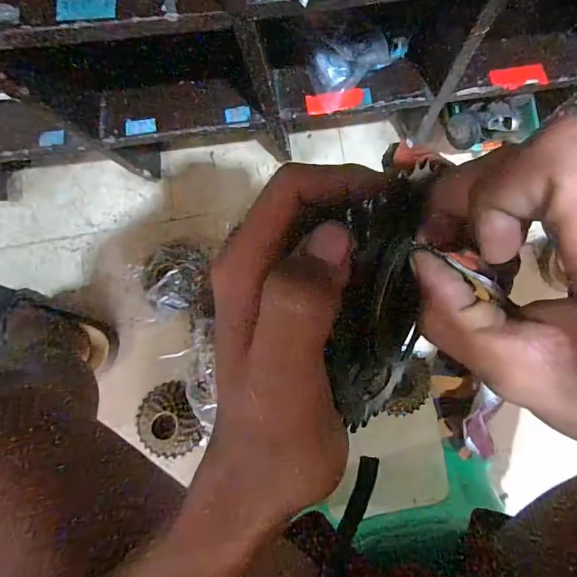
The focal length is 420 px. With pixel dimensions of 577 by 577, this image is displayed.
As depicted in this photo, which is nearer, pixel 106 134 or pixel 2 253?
pixel 106 134

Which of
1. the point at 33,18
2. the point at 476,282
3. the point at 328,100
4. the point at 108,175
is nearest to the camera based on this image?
the point at 476,282

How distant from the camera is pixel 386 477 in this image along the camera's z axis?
0.69 m

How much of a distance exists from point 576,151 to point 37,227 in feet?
2.69

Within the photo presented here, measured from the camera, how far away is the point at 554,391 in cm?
12.6

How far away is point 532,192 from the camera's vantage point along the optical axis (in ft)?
0.31

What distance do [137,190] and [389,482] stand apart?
61.9 centimetres

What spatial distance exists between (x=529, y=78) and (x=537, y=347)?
20.85 inches

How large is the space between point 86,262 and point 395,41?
1.919 ft

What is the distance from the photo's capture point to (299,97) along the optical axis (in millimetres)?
528

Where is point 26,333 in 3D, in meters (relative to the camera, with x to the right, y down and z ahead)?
(-0.363, 0.053, 0.677)

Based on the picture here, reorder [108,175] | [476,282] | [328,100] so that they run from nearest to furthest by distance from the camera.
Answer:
[476,282]
[328,100]
[108,175]

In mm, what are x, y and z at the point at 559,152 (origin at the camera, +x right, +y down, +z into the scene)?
(64, -32, 87)

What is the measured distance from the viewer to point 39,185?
735 mm

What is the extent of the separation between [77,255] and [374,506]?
1.976 ft

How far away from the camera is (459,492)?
0.56 metres

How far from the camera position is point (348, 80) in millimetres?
489

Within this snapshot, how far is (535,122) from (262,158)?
45.6 centimetres

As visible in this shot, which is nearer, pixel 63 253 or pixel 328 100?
pixel 328 100

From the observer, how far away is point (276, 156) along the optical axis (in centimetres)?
71.0

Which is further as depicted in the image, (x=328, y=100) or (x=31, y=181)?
(x=31, y=181)

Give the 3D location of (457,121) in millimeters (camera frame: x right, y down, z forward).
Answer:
(257, -252, 569)

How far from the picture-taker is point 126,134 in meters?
0.54
